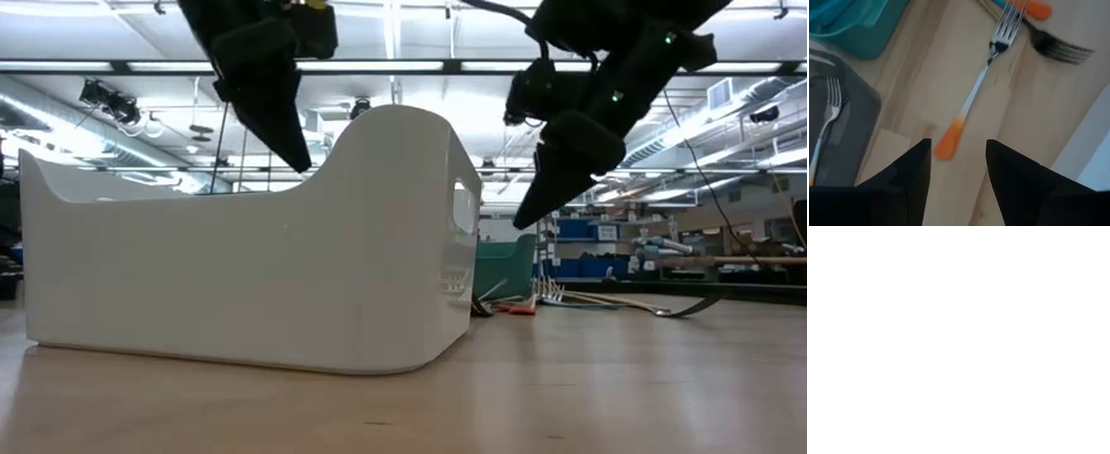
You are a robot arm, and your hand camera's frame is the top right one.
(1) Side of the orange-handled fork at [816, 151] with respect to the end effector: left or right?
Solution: I'd say left.
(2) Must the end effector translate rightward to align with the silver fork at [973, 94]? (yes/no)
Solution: Yes
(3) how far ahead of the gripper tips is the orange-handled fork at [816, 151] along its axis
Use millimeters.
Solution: 125 mm forward.
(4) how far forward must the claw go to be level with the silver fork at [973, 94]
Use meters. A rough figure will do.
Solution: Approx. 0.14 m.
